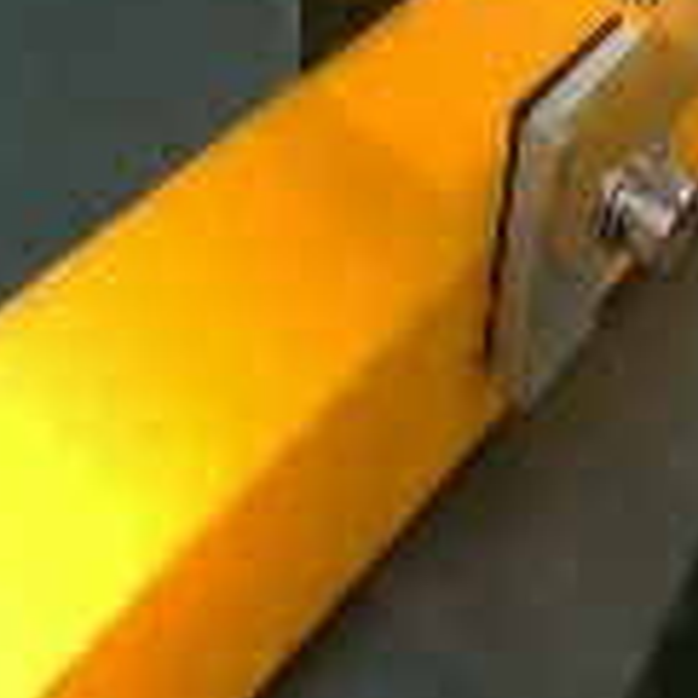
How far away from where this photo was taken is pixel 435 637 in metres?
0.138

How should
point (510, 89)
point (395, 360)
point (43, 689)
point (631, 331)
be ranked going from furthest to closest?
1. point (631, 331)
2. point (510, 89)
3. point (395, 360)
4. point (43, 689)

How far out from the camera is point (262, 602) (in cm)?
11.5

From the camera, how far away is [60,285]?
0.374 feet

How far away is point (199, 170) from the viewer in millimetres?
125

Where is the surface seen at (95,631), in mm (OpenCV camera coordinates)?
(-26, 22, 92)

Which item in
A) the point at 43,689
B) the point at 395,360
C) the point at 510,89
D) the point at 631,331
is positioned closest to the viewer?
the point at 43,689

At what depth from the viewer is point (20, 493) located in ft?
0.325

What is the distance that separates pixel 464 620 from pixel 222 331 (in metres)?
0.054

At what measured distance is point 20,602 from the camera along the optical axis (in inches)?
3.65

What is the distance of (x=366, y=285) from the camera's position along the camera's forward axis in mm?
117

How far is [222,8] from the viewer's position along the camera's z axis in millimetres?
235

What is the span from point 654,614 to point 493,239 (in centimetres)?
5.3

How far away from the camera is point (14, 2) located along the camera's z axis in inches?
9.47

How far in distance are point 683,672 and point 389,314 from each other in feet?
0.157

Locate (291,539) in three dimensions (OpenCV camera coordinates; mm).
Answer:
(-7, 18, 114)

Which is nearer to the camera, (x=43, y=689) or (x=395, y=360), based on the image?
(x=43, y=689)

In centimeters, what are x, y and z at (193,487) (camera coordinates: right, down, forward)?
(-1.7, 1.2, 10.0)

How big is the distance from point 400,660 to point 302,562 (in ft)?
0.086

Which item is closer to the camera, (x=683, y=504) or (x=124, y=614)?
(x=124, y=614)

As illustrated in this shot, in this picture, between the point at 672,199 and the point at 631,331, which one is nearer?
the point at 672,199

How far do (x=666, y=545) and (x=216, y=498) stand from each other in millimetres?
81
